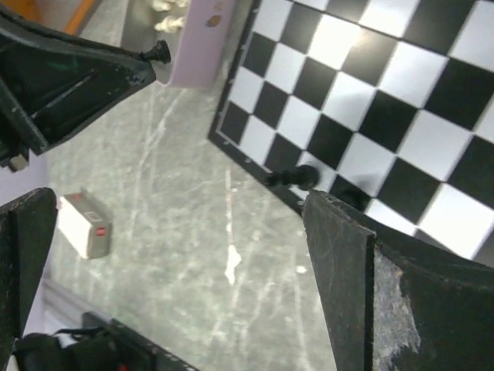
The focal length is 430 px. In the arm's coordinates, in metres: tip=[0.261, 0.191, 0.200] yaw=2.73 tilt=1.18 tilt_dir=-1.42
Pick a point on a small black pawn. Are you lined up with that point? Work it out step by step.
Small black pawn: pixel (303, 176)
Spot straight below the gripper: (421, 183)
Gap right in the image ≈ -0.081 m
Gap up in the image ≈ 0.002 m
Image right, in the arm's axes = (cos(yaw), sin(yaw)) = (cos(2.73), sin(2.73)) = (-0.916, 0.400)
Image up, in the arm's axes = (-sin(yaw), cos(yaw)) = (-0.400, -0.916)
Move = gap right · image right + gap up · image up = -0.081 · (-0.916, 0.400) + 0.002 · (-0.400, -0.916) = (0.073, -0.034) m
New position = tip + move = (0.261, 0.191) + (0.073, -0.034) = (0.334, 0.157) m
Length of the move = √(0.073² + (-0.034)²) = 0.081 m
Lined up (within 0.02 m)? 0.081 ≥ 0.02, so no
